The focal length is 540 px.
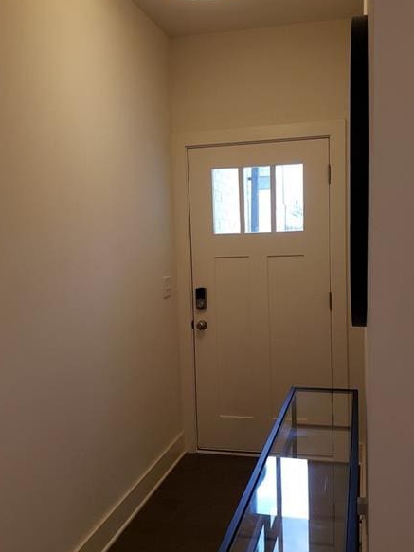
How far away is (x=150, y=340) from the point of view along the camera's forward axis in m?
3.16

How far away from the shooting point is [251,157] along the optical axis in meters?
3.46

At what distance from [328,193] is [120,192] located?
1324 mm

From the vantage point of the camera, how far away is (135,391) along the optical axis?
2.95 m

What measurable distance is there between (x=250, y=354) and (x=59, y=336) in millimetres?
1642

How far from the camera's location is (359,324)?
124 cm

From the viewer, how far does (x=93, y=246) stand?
250 cm

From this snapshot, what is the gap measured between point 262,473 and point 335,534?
0.34 m

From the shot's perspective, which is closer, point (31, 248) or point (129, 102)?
point (31, 248)

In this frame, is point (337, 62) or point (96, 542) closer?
point (96, 542)

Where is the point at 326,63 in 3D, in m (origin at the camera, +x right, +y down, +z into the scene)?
(0.74, -1.31, 3.28)

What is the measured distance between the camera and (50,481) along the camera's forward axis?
7.03ft

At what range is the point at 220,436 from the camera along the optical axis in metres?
3.65

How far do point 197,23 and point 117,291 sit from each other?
1749 millimetres

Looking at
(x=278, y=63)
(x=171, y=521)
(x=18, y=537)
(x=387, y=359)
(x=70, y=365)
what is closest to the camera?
(x=387, y=359)

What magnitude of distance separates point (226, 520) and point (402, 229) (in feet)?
7.93

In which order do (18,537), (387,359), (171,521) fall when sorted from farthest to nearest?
(171,521) → (18,537) → (387,359)

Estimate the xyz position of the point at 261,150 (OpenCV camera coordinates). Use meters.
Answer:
(0.35, -0.81, 3.43)

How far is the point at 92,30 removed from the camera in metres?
2.51

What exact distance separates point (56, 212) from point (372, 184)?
1666 millimetres

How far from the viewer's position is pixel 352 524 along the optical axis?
1303 mm

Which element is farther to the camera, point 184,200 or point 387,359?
point 184,200

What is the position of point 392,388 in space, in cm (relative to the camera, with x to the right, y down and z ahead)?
(28, 17, 78)
